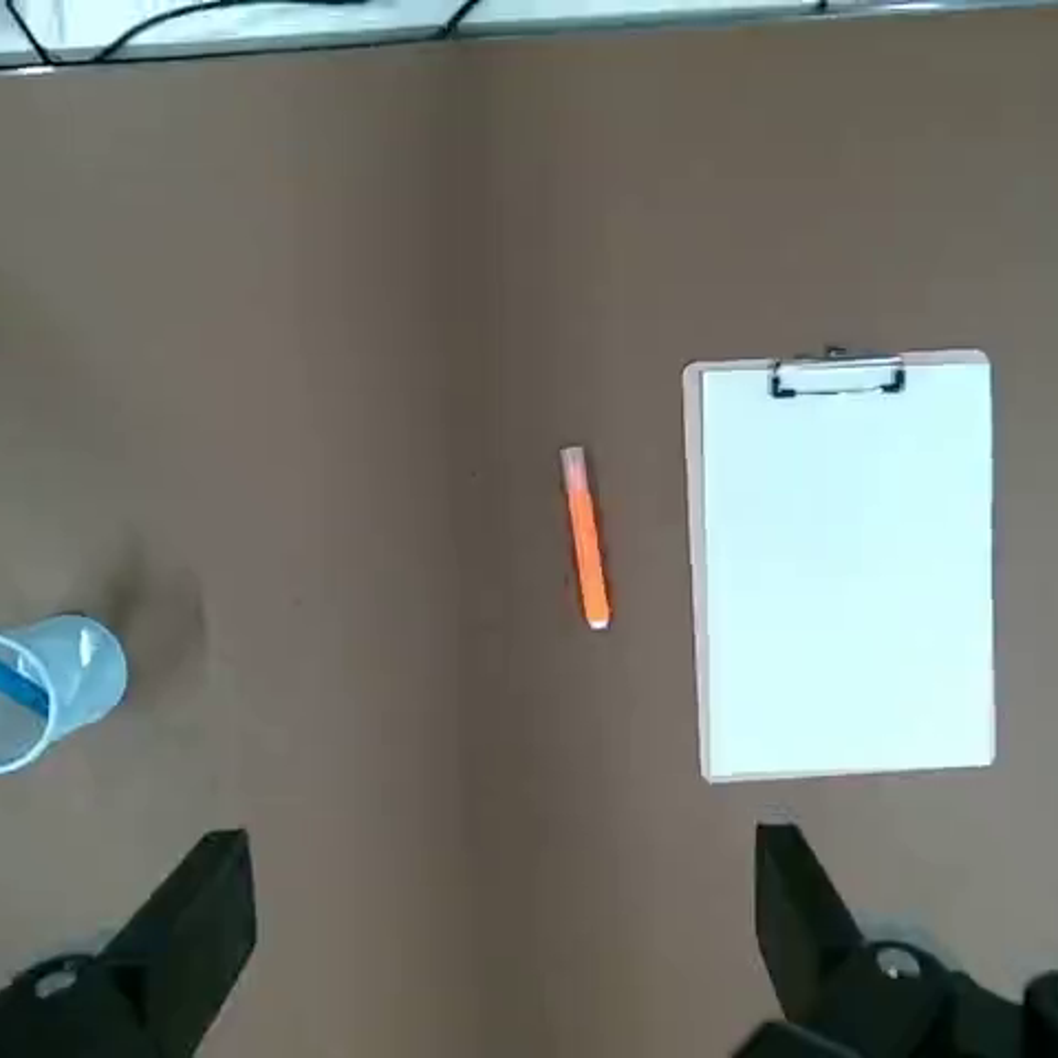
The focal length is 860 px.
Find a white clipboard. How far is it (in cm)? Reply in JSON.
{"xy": [856, 574], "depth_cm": 62.8}
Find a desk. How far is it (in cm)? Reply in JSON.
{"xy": [402, 929], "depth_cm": 63.7}
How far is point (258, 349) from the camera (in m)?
0.613
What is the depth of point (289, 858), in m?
0.633
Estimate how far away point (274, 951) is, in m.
0.636
